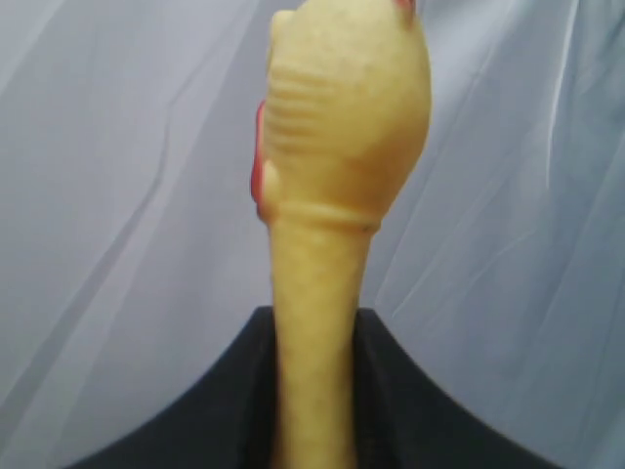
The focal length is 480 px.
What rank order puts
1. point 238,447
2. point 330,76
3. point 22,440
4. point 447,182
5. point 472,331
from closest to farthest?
1. point 238,447
2. point 330,76
3. point 22,440
4. point 447,182
5. point 472,331

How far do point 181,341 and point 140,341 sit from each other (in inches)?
1.34

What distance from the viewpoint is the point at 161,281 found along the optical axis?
16.00 inches

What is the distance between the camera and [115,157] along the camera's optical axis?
0.378 metres

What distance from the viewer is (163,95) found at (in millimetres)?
388

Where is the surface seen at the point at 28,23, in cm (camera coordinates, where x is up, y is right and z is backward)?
(13.3, -19.9, -34.2)

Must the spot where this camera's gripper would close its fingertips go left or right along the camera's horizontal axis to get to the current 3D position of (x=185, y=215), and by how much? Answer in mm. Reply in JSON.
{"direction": "left", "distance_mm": 109}

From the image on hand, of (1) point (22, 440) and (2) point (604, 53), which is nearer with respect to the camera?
(1) point (22, 440)

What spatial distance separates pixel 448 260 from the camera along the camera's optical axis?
0.560 m

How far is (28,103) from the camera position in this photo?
348 mm

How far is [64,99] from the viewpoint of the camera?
358 millimetres

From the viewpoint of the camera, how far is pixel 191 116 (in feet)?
1.314

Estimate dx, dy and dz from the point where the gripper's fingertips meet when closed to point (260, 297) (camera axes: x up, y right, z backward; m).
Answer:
(-0.048, -0.049, -0.330)

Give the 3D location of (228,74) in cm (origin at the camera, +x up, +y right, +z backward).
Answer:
(11.7, -7.1, -41.0)

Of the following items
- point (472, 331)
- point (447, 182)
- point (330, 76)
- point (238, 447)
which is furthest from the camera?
point (472, 331)

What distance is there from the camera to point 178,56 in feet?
1.279

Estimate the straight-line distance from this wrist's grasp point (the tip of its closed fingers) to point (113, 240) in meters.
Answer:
0.310

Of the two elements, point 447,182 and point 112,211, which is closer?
point 112,211

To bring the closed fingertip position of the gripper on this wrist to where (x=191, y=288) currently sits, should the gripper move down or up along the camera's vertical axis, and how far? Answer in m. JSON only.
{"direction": "down", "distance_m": 0.034}

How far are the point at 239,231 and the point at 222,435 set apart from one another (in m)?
0.371

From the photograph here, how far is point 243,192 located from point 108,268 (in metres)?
0.126

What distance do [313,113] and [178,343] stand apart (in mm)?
371

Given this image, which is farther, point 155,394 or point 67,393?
point 155,394

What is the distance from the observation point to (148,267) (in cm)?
40.0

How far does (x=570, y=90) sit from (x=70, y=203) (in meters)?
0.589

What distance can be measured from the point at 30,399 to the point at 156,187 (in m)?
0.189

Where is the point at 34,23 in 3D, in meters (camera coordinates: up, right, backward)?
(0.133, -0.196, -0.343)
